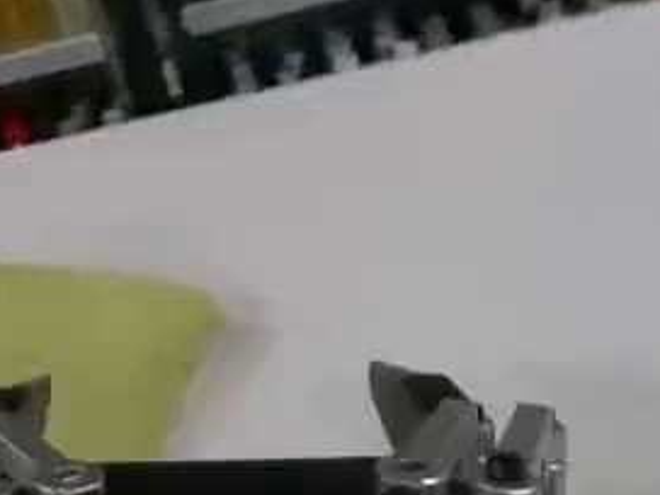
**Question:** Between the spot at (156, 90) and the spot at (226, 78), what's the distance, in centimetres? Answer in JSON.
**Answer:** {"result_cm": 20.1}

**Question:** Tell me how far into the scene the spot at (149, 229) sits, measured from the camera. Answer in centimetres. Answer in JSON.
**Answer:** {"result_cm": 44.2}

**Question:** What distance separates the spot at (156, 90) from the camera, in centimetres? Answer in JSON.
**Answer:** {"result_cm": 98.9}

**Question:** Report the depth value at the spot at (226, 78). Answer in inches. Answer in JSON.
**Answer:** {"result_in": 46.1}

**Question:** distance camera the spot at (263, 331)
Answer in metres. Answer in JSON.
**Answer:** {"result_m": 0.351}

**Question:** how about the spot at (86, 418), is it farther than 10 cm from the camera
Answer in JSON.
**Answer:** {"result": true}

